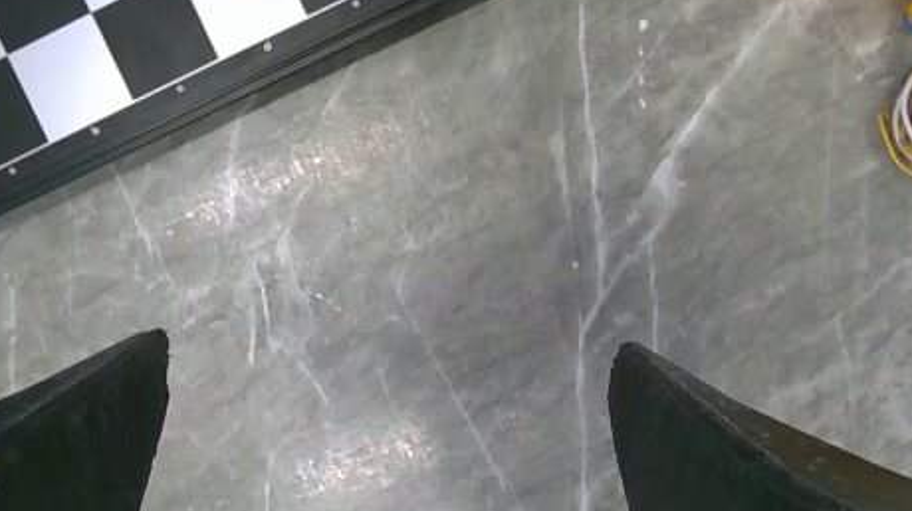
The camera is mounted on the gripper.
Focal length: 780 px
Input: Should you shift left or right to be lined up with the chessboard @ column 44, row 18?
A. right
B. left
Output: B
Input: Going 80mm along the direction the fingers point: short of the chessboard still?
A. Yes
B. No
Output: A
